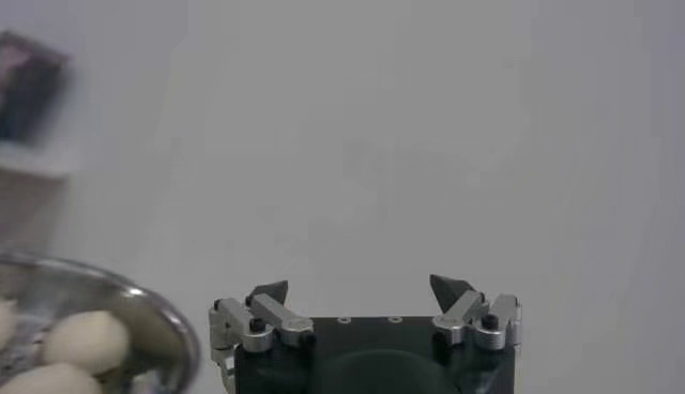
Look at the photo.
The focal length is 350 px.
What is the true 3D distance from the surface at x=125, y=77 to the surface at x=12, y=197 in inches?
=> 17.2
Tell me which of the surface at x=209, y=241 and the surface at x=138, y=67 sits nearer to the lens.
=> surface at x=209, y=241
What's the distance to the surface at x=106, y=267 from the camera position in inches?
=> 28.9
What is the direct line distance between the surface at x=56, y=67 and the surface at x=138, y=67 in inches?
=> 10.3
Quick one: depth of the surface at x=165, y=16 in inches?
=> 33.0
How far is the surface at x=209, y=241 away from the surface at x=106, y=267 in inches?
=> 10.6
